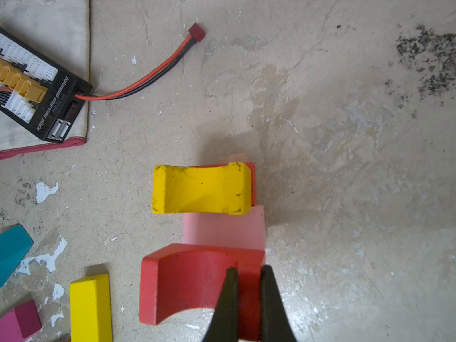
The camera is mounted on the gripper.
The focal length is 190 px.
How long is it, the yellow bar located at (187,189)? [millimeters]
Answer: Approx. 61 mm.
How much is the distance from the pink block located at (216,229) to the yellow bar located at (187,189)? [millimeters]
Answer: Approx. 34 mm.
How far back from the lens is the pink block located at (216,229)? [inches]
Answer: Approx. 5.5 in.
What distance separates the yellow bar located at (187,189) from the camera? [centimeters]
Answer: Approx. 13.1 cm.
